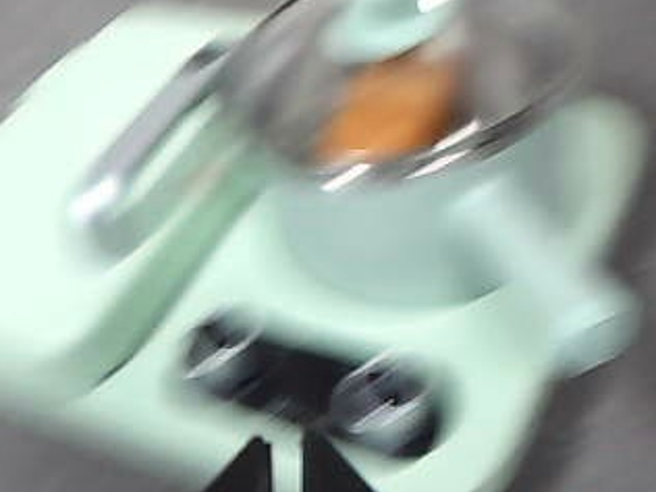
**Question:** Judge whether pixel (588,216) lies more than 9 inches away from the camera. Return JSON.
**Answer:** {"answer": true}

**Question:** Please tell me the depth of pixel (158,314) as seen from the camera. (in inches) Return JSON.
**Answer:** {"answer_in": 18.1}

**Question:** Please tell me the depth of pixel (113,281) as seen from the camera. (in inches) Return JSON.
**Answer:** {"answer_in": 17.4}

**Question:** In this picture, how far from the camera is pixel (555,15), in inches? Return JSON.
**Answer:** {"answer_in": 16.6}

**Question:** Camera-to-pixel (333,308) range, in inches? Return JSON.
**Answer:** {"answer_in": 17.5}

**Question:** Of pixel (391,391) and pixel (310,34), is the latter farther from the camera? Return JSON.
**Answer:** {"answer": true}

